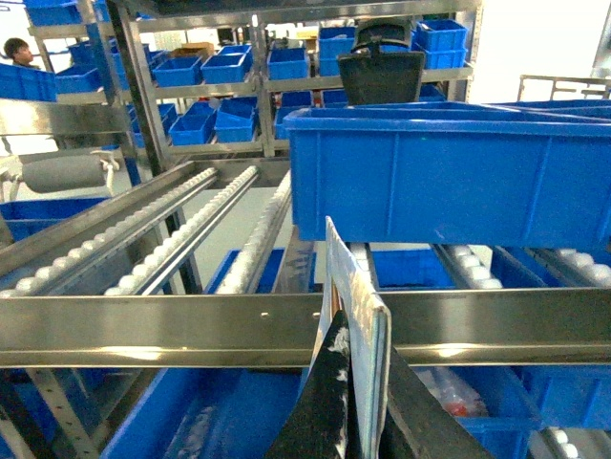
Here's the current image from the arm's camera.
Input: From the camera's point of view, how much farther is the surface at (140,86) than the surface at (592,276)?
Output: Depth difference is 56.8 cm.
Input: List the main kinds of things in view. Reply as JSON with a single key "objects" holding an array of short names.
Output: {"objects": ["blue bins", "metal rack", "rollers", "black container", "gripper", "person's head"]}
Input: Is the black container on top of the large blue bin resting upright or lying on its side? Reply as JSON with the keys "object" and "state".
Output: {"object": "black container", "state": "upright"}
Input: What's the distance to the surface at (326,435) from the camera position?
Output: Estimated at 6.1 cm.
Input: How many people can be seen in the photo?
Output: One, at the far left
Input: Find out if the surface at (81,243) is farther than 200 cm from the camera
Yes or no?
Output: No
